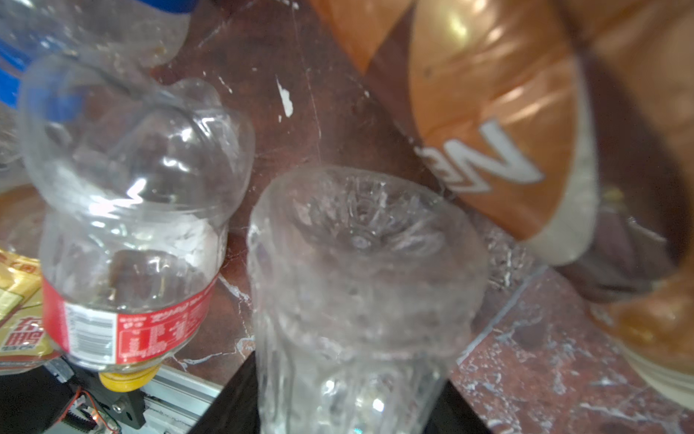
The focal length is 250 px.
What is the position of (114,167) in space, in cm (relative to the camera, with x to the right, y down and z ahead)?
(-6.3, -1.3, 6.5)

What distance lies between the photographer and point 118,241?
0.073 meters

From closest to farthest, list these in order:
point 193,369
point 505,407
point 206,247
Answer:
point 206,247 < point 505,407 < point 193,369

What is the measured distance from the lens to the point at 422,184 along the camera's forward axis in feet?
0.316

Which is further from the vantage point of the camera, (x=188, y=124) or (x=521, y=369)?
(x=521, y=369)

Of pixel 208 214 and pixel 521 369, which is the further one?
pixel 521 369

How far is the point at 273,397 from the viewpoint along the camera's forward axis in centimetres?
6.5

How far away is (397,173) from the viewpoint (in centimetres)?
9.8

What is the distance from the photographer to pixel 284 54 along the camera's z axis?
95 millimetres

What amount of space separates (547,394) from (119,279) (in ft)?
0.558

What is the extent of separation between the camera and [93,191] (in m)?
0.064

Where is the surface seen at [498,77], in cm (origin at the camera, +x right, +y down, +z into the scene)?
(2.2, -1.9, 3.7)

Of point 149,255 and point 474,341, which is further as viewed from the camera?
point 474,341

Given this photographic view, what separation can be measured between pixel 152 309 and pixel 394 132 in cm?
10.6

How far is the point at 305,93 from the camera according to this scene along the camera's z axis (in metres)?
0.097

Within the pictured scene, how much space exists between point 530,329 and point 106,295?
0.507 ft

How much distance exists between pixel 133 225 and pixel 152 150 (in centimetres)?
2.2

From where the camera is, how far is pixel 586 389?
10.4 cm

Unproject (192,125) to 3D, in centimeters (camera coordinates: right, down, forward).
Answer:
(-5.1, -2.8, 8.1)

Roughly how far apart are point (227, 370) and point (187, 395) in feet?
0.213

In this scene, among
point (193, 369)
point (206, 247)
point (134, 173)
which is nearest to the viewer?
point (134, 173)

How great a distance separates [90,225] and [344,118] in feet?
0.281

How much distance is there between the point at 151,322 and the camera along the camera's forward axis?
3.56 inches
